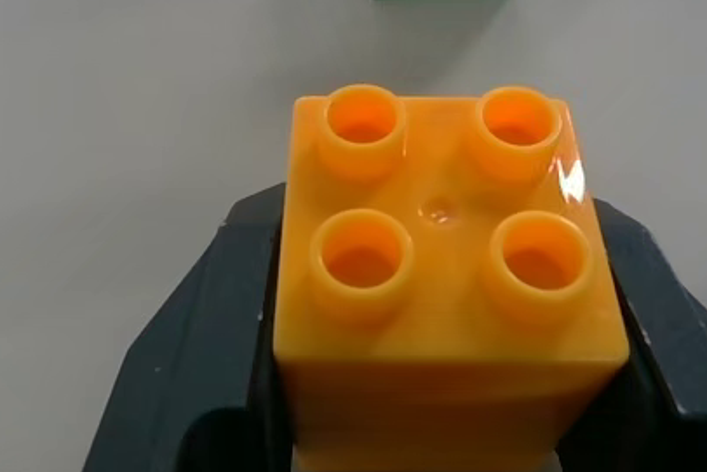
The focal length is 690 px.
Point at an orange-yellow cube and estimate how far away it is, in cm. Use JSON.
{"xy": [451, 333], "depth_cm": 6.3}
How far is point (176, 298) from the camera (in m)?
0.067
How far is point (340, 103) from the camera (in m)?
0.075
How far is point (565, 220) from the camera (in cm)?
6.5
